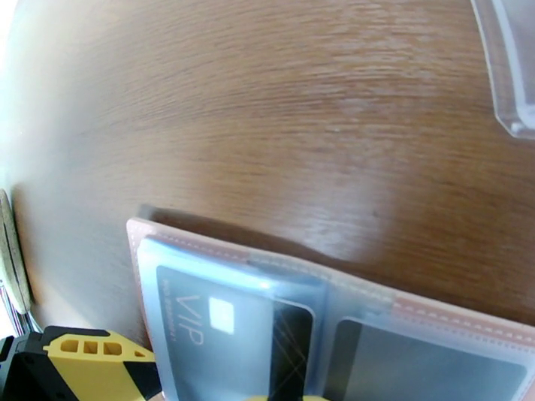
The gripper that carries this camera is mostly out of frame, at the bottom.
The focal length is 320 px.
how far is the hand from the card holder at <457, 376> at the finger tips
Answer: The fingertips are 4.8 cm from the card holder at <457, 376>.
